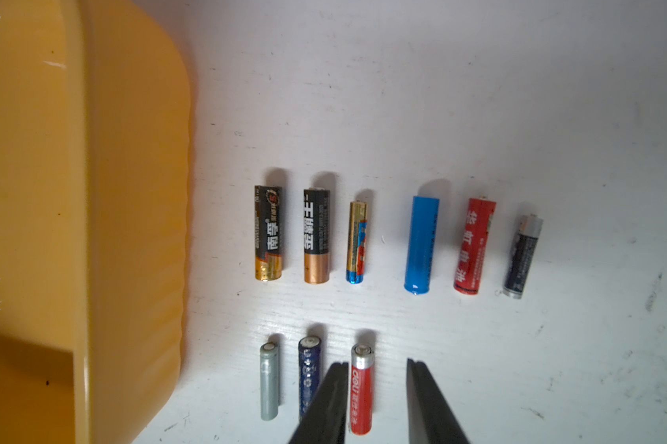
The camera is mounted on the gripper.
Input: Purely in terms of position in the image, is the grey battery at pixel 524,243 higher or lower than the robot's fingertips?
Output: higher
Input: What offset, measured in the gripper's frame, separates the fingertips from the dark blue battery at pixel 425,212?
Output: 26 millimetres to the right; 33 millimetres up; 61 millimetres forward
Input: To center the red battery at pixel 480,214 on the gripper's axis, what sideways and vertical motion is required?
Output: 53 millimetres to the right; 33 millimetres up
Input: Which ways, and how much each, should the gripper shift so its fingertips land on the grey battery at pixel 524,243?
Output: 78 millimetres to the right; 18 millimetres up; 57 millimetres forward
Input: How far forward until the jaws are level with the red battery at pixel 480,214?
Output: approximately 59 millimetres
